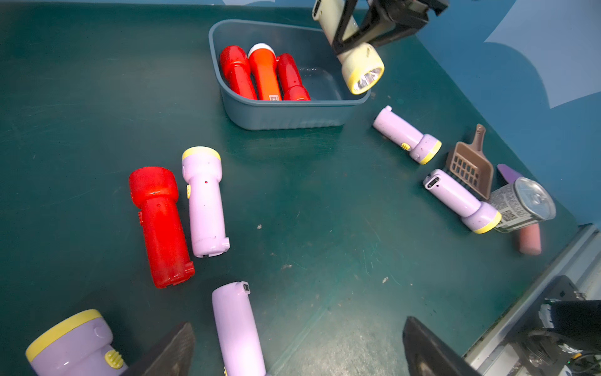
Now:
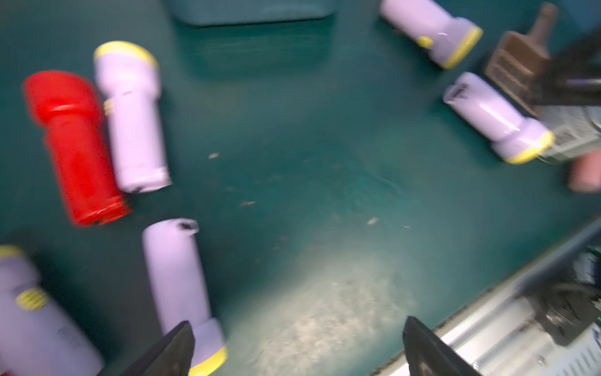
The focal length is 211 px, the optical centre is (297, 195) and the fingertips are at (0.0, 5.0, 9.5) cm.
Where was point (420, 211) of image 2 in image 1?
[419, 271]
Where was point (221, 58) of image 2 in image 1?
[264, 152]
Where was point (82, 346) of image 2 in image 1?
out of view
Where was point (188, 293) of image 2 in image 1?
[250, 349]
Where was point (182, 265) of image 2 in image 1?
[244, 323]
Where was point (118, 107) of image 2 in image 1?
[197, 193]
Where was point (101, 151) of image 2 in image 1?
[179, 226]
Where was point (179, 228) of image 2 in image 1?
[241, 290]
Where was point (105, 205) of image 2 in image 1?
[181, 271]
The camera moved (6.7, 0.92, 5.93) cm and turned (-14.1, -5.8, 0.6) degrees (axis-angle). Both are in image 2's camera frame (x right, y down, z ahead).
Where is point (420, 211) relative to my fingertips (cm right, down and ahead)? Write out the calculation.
Same point in image 1: (419, 271)
Lens distortion: small
Corrected for the turn = (419, 271) rotated by (14.1, 5.8, -0.6) degrees = (442, 218)
Shift in x = 442 - 420 = 22 px
Pixels from centre = 442 - 297 = 145 px
Depth = (focal length * move right - pixels from centre * move ahead) / shift = (211 * 6.7 - 145 * 5.93) / 22 = (1413.7 - 859.85) / 22 = 553.85 / 22 = 25.2 cm
Right of the camera ~ 14.7 cm
Down from the camera ~ 1.7 cm
Offset = (right, down, depth) - fingertips = (14.7, 1.7, 25.2) - (0.0, 5.0, 9.5) = (14.7, -3.3, 15.7) cm
Between the fingers? no
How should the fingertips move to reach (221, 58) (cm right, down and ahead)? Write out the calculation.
Same point in image 1: (264, 152)
Lens distortion: small
Corrected for the turn = (264, 152) rotated by (14.1, 5.8, -0.6) degrees = (283, 95)
Shift in x = 283 - 221 = 62 px
Pixels from centre = 283 - 297 = -14 px
Depth = (focal length * move right - pixels from centre * move ahead) / shift = (211 * 6.7 - (-14) * 5.93) / 62 = (1413.7 - (-83.02)) / 62 = 1496.72 / 62 = 24.1 cm
Right of the camera ~ -8.7 cm
Down from the camera ~ -14.8 cm
Offset = (right, down, depth) - fingertips = (-8.7, -14.8, 24.1) - (0.0, 5.0, 9.5) = (-8.7, -19.8, 14.6) cm
Between the fingers? no
